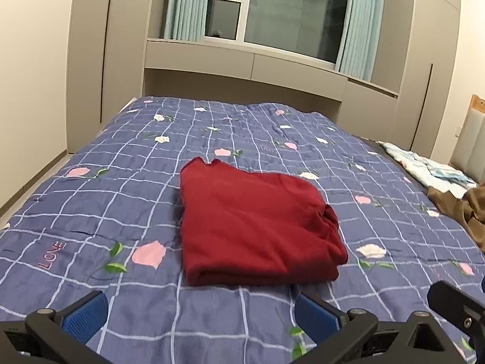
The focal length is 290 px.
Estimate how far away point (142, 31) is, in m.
1.50
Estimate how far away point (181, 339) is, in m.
0.24
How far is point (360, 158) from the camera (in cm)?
85.6
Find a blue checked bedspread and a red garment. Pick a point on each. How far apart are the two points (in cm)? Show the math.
Blue checked bedspread: pixel (120, 186), depth ≈ 47.1 cm
Red garment: pixel (258, 226), depth ≈ 34.2 cm
Gap in the image plane ≈ 21.2 cm
Depth gap = 47.1 - 34.2 = 12.9 cm
Total distance = sqrt(gap in the image plane^2 + depth gap^2) = sqrt(21.2^2 + 12.9^2) = 24.8 cm
